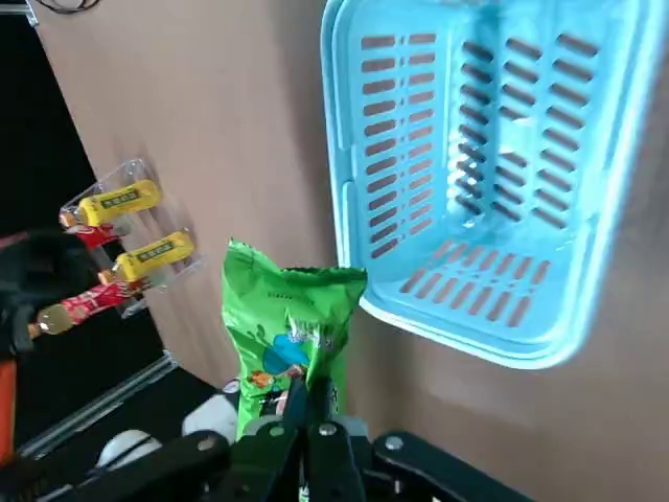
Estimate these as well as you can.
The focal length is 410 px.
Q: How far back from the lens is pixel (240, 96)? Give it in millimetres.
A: 690 mm or so.
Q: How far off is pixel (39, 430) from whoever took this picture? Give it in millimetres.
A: The depth is 1306 mm.
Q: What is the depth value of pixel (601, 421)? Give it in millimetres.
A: The camera is 518 mm from pixel (601, 421).
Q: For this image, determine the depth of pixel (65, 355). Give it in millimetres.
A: About 1294 mm from the camera.
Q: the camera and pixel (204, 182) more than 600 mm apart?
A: yes
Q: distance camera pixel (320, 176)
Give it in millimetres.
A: That's 649 mm.
